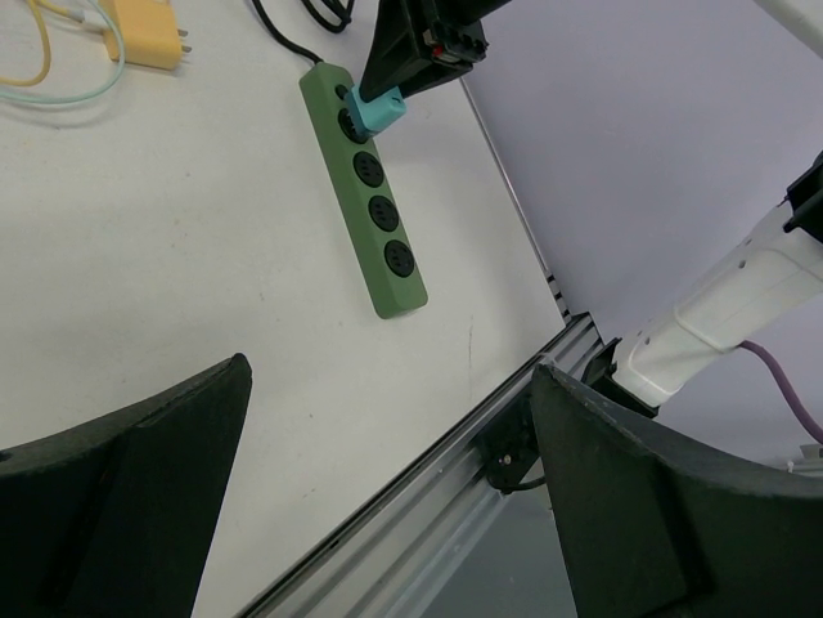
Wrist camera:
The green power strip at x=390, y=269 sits 45.7 cm from the camera.
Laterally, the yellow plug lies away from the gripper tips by 18.5 cm left.
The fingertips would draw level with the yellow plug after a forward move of 30.0 cm.
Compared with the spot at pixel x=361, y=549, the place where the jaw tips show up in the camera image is higher.
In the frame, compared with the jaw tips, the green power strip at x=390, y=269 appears higher.
